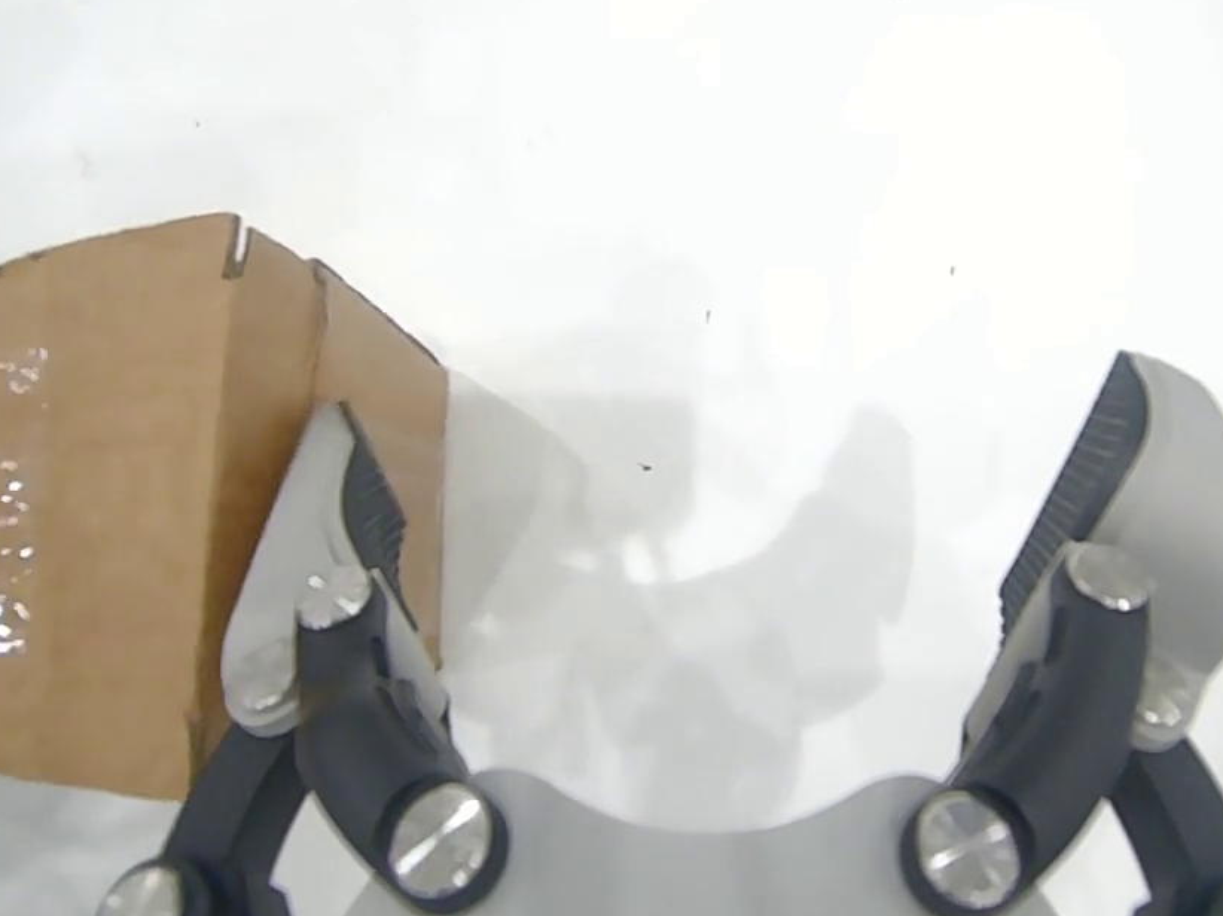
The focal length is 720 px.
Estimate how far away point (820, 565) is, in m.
0.195
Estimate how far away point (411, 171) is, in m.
0.215
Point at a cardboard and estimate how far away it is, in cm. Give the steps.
Pixel: (34, 605)
Endpoints: (101, 787), (194, 217)
Size in the image = √((194 - 101)² + (787 - 217)²) = 578 px
Actual size ≈ 8.3 cm
Depth = focal length · actual size / size in the image = 720 · 8.3 / 578 = 10.3 cm
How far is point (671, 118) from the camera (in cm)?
22.8
